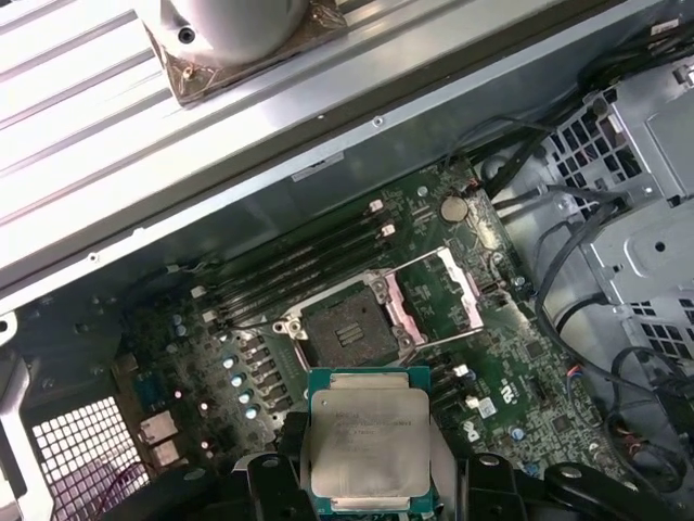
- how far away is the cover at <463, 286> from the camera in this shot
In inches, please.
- 11.1in.
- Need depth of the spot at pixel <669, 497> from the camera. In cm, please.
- 31.1cm.
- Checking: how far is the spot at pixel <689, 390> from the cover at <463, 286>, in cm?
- 14.2cm.
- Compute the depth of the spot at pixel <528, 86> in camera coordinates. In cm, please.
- 26.4cm.
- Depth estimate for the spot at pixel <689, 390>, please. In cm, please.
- 25.0cm.
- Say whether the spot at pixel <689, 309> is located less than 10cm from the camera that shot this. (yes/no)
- No.
